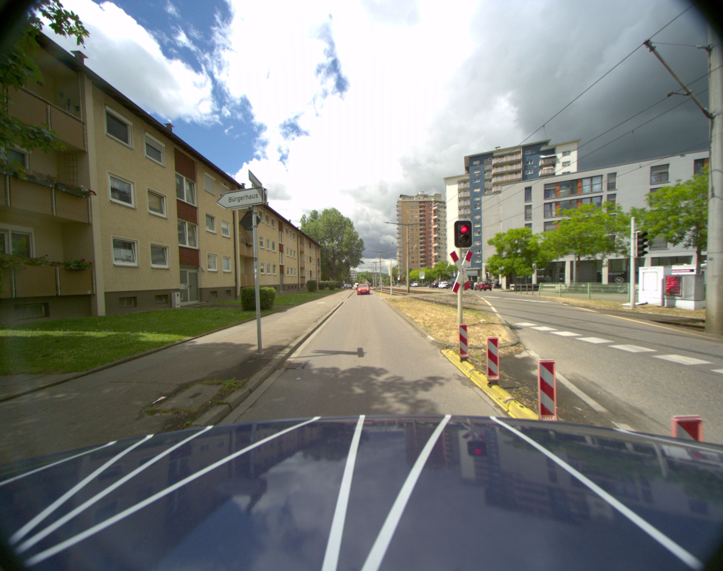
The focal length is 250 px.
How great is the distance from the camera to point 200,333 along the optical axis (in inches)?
310

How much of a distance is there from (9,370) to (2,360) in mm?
795

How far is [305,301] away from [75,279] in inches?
506

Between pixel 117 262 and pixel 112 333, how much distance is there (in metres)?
7.67

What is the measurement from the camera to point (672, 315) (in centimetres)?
1055

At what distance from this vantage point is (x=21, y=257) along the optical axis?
358 inches

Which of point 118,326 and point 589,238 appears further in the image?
point 589,238

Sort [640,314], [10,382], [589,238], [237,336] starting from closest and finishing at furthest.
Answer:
[10,382], [237,336], [640,314], [589,238]

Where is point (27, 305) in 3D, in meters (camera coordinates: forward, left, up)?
(8.15, 10.78, -0.55)

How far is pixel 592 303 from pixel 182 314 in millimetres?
21932

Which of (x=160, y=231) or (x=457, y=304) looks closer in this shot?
(x=160, y=231)

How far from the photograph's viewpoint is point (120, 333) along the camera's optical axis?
731 centimetres

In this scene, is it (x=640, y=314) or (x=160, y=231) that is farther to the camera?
(x=160, y=231)

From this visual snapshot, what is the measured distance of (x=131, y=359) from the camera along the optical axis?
17.2 ft

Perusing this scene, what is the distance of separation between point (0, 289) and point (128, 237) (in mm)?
6884

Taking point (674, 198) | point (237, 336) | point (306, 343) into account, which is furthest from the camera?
point (674, 198)

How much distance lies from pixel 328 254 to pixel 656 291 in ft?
192

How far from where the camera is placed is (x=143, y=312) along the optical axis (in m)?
12.4

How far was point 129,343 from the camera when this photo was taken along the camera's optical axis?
6.43 m

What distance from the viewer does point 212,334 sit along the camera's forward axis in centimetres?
784

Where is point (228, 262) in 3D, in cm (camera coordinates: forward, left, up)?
(2038, 1075, 204)

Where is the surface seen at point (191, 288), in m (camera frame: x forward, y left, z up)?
(16.06, 10.85, -0.04)

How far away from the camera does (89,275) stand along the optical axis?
982cm
